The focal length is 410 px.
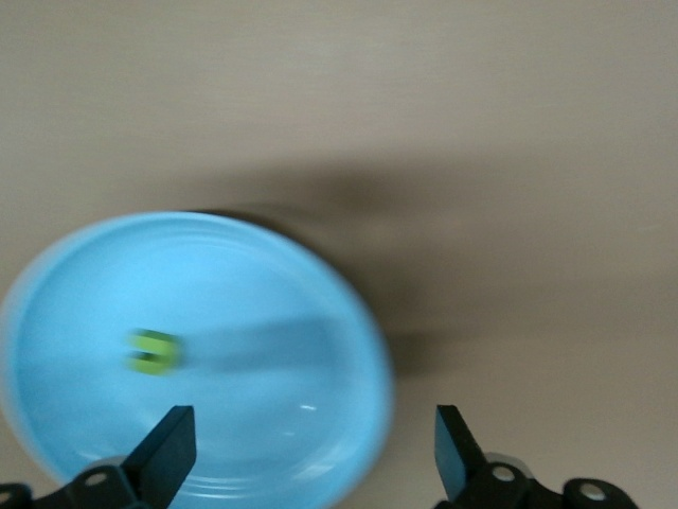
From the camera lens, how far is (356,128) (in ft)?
0.652

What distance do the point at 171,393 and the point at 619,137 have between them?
0.275m

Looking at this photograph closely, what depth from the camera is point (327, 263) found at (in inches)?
8.59

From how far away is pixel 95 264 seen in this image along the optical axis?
0.208 meters

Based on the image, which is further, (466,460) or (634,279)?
(634,279)

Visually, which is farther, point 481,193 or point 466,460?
point 481,193

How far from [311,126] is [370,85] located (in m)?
0.034

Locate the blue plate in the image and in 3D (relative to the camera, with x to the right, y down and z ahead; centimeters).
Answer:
[275, 308], at (-3.5, 2.6, 21.9)

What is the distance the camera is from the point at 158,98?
194 mm

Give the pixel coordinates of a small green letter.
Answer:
(155,352)

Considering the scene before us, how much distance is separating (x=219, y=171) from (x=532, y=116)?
6.11 inches

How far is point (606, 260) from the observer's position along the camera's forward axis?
0.220m

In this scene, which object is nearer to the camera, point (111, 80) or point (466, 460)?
point (466, 460)

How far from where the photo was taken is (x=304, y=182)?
0.676 feet

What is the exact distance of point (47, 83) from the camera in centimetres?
19.1

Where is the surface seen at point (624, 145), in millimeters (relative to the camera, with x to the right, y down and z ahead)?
(140, -56, 202)

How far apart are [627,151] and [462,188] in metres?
0.084

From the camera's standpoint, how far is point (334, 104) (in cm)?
19.5

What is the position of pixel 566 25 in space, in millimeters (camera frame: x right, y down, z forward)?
(102, -107, 186)
